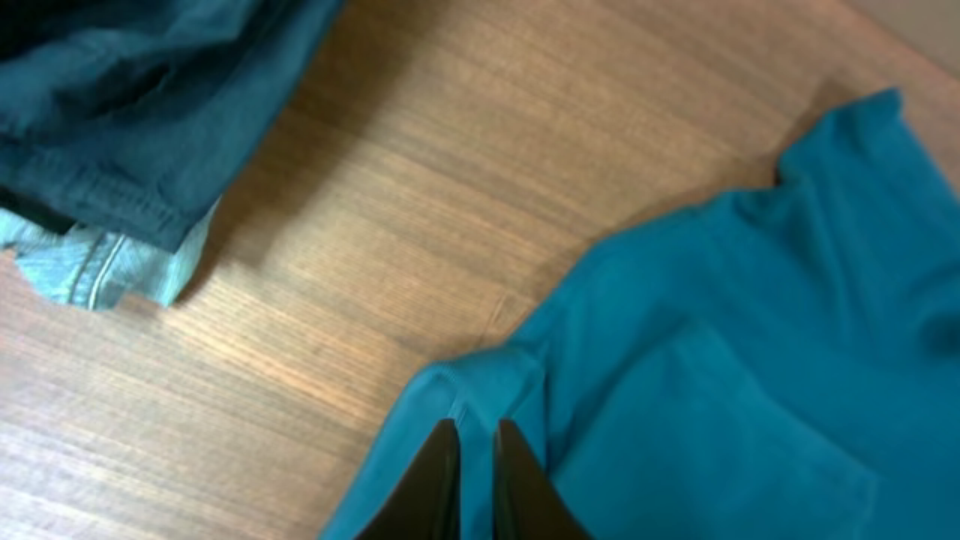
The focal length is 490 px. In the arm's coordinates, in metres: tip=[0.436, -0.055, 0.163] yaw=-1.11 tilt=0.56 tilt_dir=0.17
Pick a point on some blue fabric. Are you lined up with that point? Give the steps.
Blue fabric: at (725, 377)
Spot straight below the gripper: (421, 358)
Offset right in the picture ≈ 0.180 m
Offset up in the picture ≈ -0.012 m
Picture right, in the arm's axes = (cos(yaw), sin(yaw)) = (cos(-1.11), sin(-1.11)) = (0.445, -0.896)
Picture up, in the arm's axes = (-sin(yaw), cos(yaw)) = (0.896, 0.445)
Move = offset right × picture right + offset up × picture up = 0.180 × (0.445, -0.896) + (-0.012) × (0.896, 0.445) = (0.069, -0.167) m
Goal = tip + move = (0.436, -0.055) + (0.069, -0.167) = (0.505, -0.222) m
Length of the move = √(0.069² + (-0.167)²) = 0.181 m
Lined up (within 0.02 m)? 0.181 ≥ 0.02, so no
